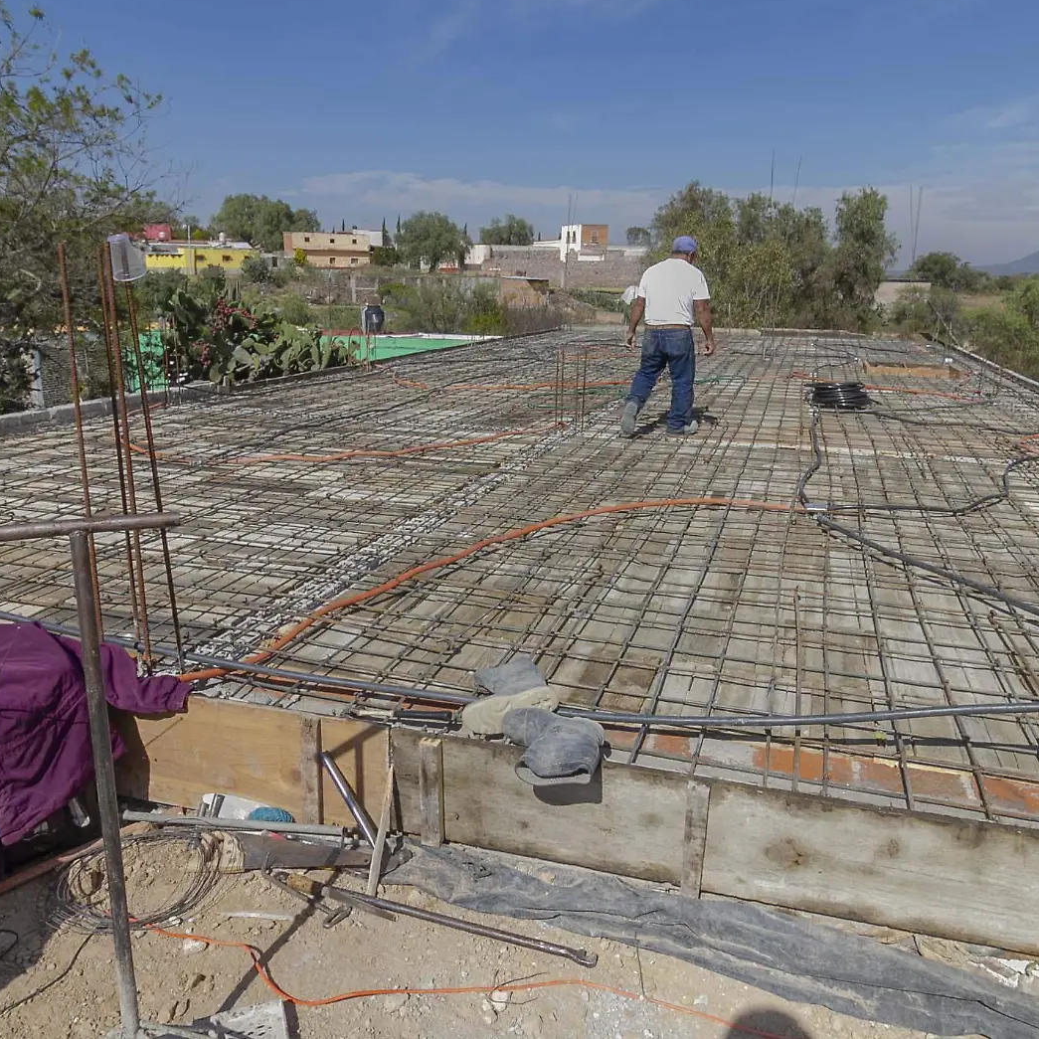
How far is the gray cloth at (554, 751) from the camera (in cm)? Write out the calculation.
Edges: (503, 734), (605, 734)
True span ≈ 26.1 cm
Span in pixels = 605 - 503 = 102 px
Focal length ≈ 880 px
Distance from the camera = focal length * true span / span in pixels = 880 * 26.1 / 102 = 225.2 cm
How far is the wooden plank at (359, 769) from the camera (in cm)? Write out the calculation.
Edges: (378, 725), (376, 828)
True span ≈ 29.4 cm
Span in pixels = sqrt((378 - 376)^2 + (828 - 725)^2) = 103 px
Distance from the camera = focal length * true span / span in pixels = 880 * 29.4 / 103 = 251.2 cm
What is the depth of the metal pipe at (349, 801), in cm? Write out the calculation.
Edges: (323, 750), (374, 841)
True span ≈ 30.0 cm
Span in pixels = sqrt((374 - 323)^2 + (841 - 750)^2) = 104 px
Distance from the camera = focal length * true span / span in pixels = 880 * 30.0 / 104 = 253.8 cm
